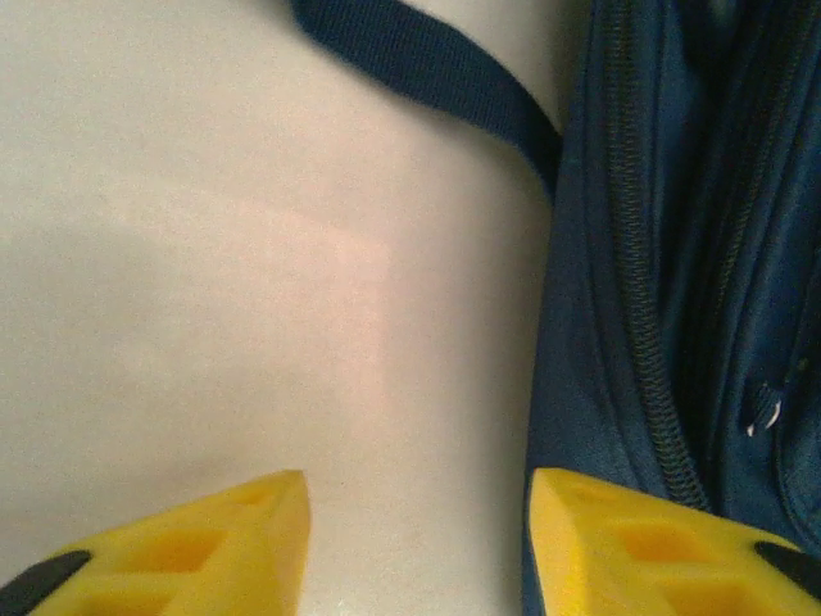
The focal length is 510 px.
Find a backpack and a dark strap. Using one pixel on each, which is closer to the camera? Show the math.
Backpack: at (667, 257), depth ≈ 14.3 cm
Dark strap: at (423, 71), depth ≈ 11.6 cm
Comparison: 11.6 < 14.3
Closer to the camera: dark strap
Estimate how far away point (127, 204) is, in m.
0.089
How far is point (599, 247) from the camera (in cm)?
11.9
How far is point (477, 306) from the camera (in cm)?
13.5
